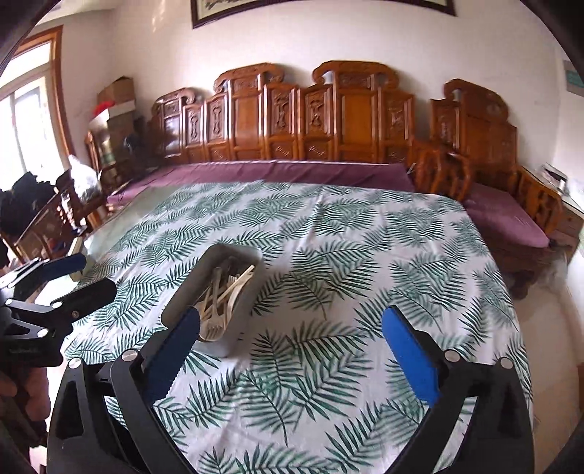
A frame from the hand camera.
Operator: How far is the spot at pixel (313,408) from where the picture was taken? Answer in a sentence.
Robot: The spot at pixel (313,408) appears at a camera distance of 23.8 centimeters.
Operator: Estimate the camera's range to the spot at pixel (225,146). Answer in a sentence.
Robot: The spot at pixel (225,146) is at a depth of 141.4 centimeters.
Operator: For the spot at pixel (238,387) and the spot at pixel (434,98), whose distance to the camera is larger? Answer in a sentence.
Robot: Of the spot at pixel (238,387) and the spot at pixel (434,98), the one sitting further away is the spot at pixel (434,98).
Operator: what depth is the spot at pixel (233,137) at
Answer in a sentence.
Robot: From the lens, the spot at pixel (233,137) is about 137.4 centimeters away.
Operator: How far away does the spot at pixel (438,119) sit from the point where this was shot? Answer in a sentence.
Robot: The camera's distance to the spot at pixel (438,119) comes out to 95.0 centimeters.
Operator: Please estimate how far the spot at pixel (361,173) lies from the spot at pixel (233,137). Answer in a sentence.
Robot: The distance separating the spot at pixel (361,173) and the spot at pixel (233,137) is roughly 89.4 centimeters.
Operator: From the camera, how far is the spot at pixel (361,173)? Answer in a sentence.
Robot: Relative to the camera, the spot at pixel (361,173) sits at a depth of 107.6 centimeters.
